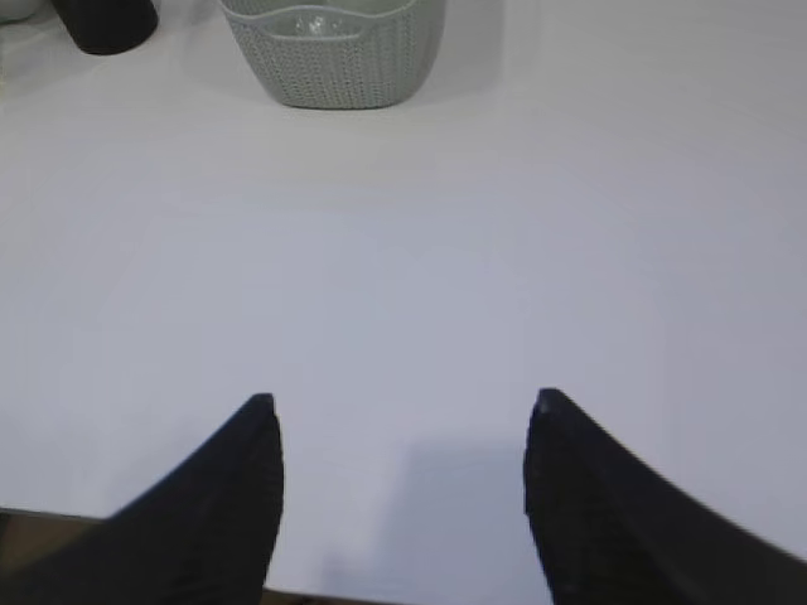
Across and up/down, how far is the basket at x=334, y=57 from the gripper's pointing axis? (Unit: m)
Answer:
The gripper should go 0.040 metres to the left and 0.033 metres up.
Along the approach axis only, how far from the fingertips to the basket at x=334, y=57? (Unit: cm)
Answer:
The basket at x=334, y=57: 37.4 centimetres.
